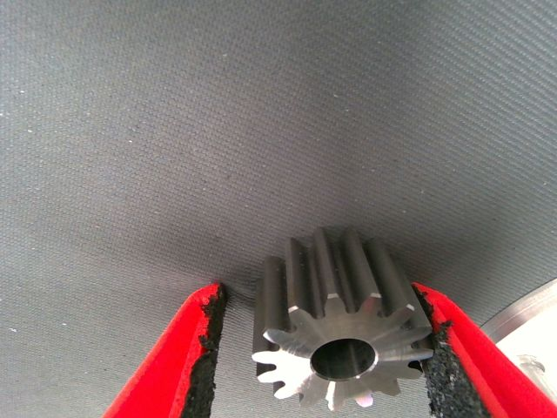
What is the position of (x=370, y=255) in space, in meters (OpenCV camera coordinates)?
(0.022, 0.011, 0.086)

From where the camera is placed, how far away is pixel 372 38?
0.065 meters

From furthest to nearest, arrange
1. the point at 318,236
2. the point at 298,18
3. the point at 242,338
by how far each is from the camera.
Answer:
the point at 242,338, the point at 318,236, the point at 298,18

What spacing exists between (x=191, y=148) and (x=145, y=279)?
41 millimetres

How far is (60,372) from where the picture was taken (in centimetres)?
11.1

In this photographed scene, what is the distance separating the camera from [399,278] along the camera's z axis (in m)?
0.079

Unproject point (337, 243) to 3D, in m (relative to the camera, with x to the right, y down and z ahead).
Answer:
(0.014, 0.008, 0.087)

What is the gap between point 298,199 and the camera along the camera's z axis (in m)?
0.082

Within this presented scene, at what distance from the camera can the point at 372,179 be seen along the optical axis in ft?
0.262

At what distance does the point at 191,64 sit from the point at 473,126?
0.062m

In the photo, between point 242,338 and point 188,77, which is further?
point 242,338

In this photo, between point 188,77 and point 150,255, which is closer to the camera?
point 188,77

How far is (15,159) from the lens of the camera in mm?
74

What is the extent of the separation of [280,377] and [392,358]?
1.04 inches

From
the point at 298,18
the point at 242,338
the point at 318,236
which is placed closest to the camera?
the point at 298,18

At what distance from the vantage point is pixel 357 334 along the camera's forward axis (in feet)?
0.241

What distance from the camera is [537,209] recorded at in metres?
0.087

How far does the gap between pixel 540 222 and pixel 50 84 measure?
0.120 m

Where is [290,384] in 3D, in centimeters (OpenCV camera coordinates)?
(0.1, 4.1, 8.1)

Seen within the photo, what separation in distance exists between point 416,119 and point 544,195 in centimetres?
4.2

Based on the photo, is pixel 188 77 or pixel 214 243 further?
pixel 214 243

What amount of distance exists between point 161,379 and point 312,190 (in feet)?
0.164

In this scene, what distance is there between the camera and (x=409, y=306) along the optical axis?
0.071m
